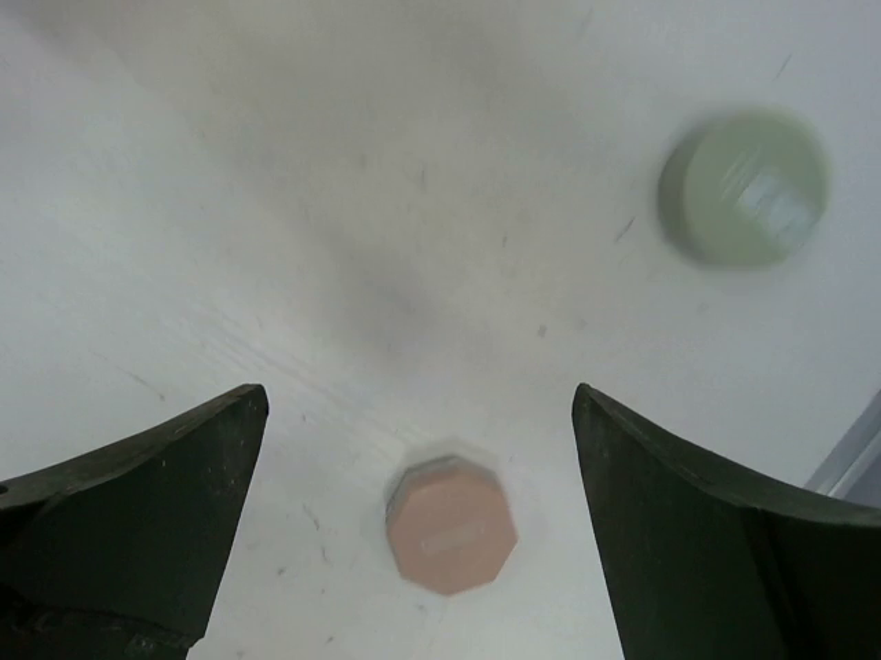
To grasp the peach compact seen at x=450, y=523, the gripper must open about 6.3 cm.
From the viewpoint of this photo, the peach compact seen at x=450, y=523 is 27.2 cm away.
The camera sees the pale green compact seen at x=744, y=189 at a depth of 25.8 cm.
